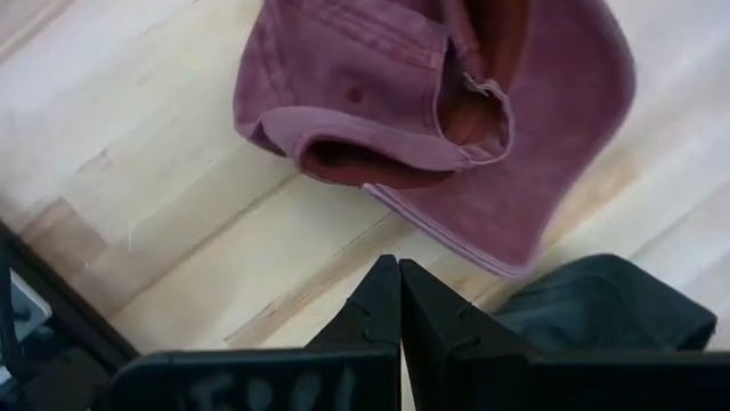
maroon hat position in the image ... (445, 109)
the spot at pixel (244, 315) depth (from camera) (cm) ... 23
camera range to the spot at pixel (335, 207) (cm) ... 22
